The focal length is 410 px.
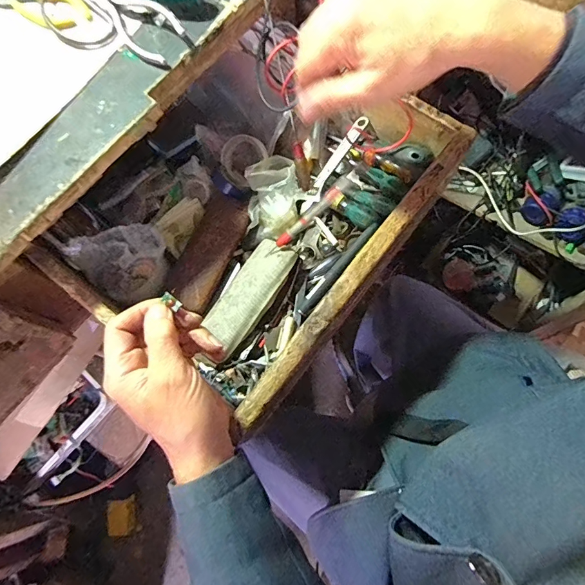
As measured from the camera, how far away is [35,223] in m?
0.332

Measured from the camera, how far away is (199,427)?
11.82 inches

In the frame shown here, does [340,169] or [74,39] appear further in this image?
[340,169]

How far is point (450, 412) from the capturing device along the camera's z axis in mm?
458

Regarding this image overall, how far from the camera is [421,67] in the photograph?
0.288m

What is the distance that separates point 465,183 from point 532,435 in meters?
0.593

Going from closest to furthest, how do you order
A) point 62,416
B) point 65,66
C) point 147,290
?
point 65,66
point 147,290
point 62,416

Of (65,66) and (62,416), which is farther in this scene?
(62,416)

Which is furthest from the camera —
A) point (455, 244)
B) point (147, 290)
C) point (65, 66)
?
point (455, 244)

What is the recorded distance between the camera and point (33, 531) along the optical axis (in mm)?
848

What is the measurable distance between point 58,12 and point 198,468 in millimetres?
438

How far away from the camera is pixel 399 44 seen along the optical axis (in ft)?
0.927

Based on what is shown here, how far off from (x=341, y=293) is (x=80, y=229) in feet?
1.002

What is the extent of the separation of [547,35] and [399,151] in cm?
21.8

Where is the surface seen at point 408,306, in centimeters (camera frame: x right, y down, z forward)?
(18.6, 2.3, 65.3)

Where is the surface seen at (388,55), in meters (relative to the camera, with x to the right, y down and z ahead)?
(0.067, -0.166, 0.286)

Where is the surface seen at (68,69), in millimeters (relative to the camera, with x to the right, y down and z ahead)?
(-208, -206, 379)

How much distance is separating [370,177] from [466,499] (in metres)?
0.359

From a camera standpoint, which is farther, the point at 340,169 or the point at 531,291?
the point at 531,291

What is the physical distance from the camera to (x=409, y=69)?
29.0cm

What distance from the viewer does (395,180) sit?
47.9 centimetres

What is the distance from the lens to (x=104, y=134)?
13.91 inches

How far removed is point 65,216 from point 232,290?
202 mm
